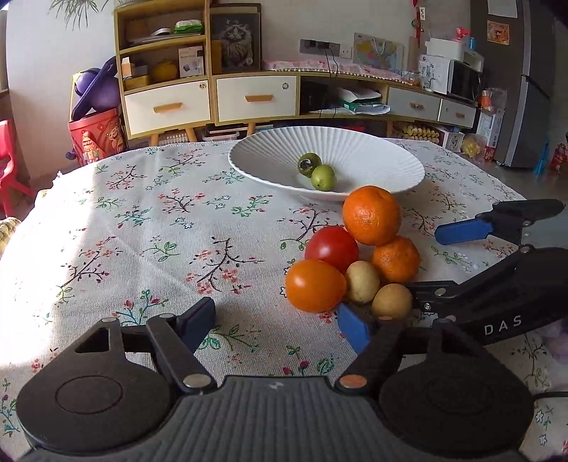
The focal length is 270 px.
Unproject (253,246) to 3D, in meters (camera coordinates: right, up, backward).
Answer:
(-0.018, -0.003, -0.203)

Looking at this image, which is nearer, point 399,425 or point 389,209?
point 399,425

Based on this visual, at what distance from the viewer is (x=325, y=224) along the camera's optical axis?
8.86 inches

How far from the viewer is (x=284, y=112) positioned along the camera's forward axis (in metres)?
1.11

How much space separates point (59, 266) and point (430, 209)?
381 mm

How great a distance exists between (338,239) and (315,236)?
0.02 metres

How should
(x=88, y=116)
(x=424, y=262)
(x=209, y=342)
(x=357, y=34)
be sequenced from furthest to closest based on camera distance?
1. (x=357, y=34)
2. (x=88, y=116)
3. (x=424, y=262)
4. (x=209, y=342)

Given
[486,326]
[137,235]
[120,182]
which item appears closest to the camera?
[486,326]

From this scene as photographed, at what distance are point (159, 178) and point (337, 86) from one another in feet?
4.15

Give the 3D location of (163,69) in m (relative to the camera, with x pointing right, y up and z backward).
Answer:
(-0.501, 0.772, -0.912)

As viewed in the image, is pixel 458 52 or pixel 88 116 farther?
pixel 458 52

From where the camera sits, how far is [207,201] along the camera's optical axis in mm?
261

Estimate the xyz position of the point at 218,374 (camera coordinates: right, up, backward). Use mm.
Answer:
(-30, -69, -124)

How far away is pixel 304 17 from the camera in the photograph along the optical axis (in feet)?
3.37

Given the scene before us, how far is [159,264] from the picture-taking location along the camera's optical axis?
0.608ft

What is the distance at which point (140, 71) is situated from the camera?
2.808 feet

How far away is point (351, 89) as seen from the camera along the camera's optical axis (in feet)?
4.04

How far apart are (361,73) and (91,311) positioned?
4.757 feet

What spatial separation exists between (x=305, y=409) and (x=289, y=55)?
1.52 meters

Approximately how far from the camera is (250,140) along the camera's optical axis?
30.4 centimetres

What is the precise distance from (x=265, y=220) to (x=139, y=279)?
4.53 inches

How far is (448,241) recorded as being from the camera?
0.20 metres
